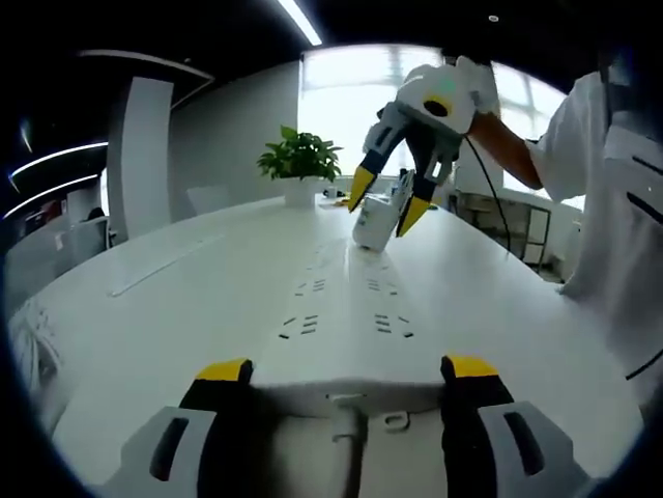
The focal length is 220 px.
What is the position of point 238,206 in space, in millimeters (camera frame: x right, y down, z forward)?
(-542, -274, 1061)

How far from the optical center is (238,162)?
2.387m

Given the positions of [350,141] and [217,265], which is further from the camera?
[350,141]

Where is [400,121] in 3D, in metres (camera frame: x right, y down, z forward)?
(0.063, -0.144, 0.193)

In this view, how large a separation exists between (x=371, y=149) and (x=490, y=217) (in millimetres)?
2599

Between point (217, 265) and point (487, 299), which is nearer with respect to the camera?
point (487, 299)

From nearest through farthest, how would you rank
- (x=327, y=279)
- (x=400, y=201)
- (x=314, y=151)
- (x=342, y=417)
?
(x=342, y=417)
(x=327, y=279)
(x=400, y=201)
(x=314, y=151)

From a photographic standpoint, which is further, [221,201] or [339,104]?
[339,104]

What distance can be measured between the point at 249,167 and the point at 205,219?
205.2 cm

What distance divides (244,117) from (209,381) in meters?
3.015

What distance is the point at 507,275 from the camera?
223mm

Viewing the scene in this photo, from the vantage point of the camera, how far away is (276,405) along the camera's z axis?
0.076 metres

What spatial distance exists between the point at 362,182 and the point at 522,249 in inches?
119.32

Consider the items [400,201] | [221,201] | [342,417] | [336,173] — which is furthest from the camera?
[221,201]

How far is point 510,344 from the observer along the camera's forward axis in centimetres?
11.4

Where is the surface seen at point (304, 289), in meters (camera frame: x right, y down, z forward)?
(-0.025, 0.022, 0.151)

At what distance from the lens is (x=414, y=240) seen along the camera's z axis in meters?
0.375

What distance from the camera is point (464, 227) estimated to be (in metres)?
0.491

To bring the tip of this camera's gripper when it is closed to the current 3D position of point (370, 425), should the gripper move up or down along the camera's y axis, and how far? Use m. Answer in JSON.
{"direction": "down", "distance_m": 0.018}

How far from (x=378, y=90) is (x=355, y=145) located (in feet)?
2.516

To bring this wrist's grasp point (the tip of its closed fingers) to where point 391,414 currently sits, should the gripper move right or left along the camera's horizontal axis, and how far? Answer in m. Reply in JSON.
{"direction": "right", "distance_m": 0.024}

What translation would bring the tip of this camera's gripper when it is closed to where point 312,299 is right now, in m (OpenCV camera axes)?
(-0.015, -0.025, 0.010)

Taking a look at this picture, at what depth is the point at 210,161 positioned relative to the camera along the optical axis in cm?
239.7

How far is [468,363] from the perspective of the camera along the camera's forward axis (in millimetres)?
81

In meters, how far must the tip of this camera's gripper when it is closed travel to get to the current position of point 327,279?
0.053

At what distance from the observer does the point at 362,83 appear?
195.7cm

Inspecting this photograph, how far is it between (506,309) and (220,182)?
10.209 feet
